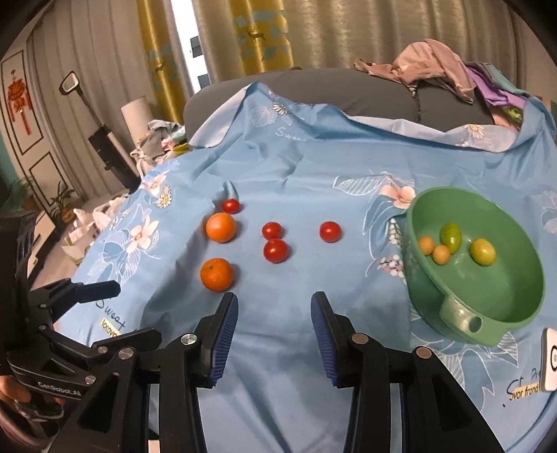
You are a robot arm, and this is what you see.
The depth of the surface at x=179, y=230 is 36 centimetres.
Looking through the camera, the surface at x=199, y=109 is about 65 centimetres away.
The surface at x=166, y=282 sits 25 centimetres from the camera.
